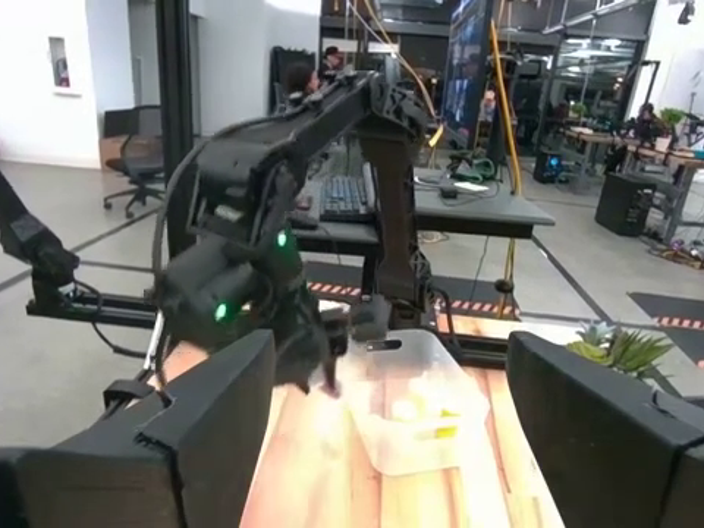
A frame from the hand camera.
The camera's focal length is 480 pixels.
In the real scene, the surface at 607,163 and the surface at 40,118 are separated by 6.22 meters, point to point.
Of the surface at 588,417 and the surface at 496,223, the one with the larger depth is the surface at 496,223.
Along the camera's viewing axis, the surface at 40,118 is 5.12 meters out.
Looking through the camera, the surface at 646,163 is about 4.91 meters away.
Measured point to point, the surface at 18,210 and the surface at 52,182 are 4.87 meters apart.
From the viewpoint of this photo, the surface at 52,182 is 4.81 meters away.
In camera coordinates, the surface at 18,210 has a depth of 0.72 meters.
